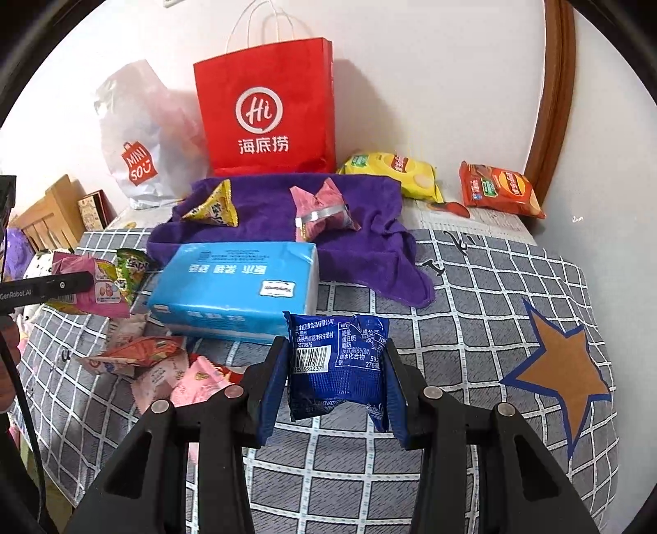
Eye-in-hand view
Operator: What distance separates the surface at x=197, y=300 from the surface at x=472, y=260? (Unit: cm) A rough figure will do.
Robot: 32 centimeters
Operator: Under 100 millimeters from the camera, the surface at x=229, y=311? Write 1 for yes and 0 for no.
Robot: 0
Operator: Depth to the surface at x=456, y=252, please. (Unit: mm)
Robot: The camera is 304 millimeters from the surface at x=456, y=252.
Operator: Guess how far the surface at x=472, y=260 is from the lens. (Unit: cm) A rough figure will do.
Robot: That's 30 centimeters.
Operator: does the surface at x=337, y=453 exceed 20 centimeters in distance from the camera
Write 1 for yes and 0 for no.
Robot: 0
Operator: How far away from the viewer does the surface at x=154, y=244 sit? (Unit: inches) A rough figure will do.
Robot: Somewhere near 11 inches.
